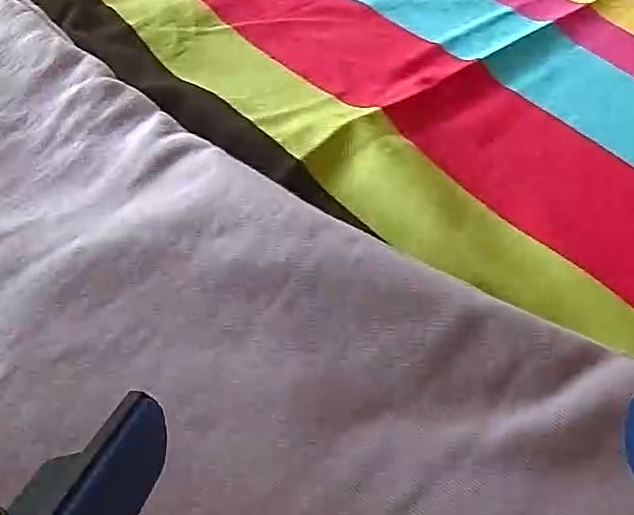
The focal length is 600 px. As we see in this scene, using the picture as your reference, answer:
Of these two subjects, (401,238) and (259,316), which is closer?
(259,316)

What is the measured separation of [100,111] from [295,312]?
0.12 meters

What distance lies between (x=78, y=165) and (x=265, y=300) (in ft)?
0.32

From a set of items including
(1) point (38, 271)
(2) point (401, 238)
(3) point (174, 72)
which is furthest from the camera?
(3) point (174, 72)

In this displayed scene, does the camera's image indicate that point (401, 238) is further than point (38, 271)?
Yes

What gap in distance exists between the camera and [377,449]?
14.9cm

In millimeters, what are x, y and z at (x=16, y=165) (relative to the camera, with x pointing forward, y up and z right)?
(217, 35, -121)

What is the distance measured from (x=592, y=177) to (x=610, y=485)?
5.18 inches

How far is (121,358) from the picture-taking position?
16.4 cm

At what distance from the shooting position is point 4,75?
24.2 cm

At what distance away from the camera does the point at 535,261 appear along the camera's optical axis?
197 millimetres

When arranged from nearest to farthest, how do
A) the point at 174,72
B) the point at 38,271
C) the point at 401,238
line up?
the point at 38,271, the point at 401,238, the point at 174,72

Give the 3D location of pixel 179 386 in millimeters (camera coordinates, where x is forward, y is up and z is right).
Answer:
(160, -35, -38)

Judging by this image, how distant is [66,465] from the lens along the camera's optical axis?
0.09 meters

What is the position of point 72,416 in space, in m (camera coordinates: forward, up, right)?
(0.153, -0.044, -0.069)

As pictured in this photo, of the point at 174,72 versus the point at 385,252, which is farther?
the point at 174,72

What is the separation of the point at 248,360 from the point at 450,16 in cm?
22.4

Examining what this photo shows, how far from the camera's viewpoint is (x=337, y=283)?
0.567ft

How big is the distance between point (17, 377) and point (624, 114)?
26.7cm

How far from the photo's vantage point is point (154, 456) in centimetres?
10.7

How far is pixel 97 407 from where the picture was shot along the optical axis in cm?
15.5

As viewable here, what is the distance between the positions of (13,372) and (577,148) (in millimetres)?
227

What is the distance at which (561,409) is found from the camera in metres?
0.15
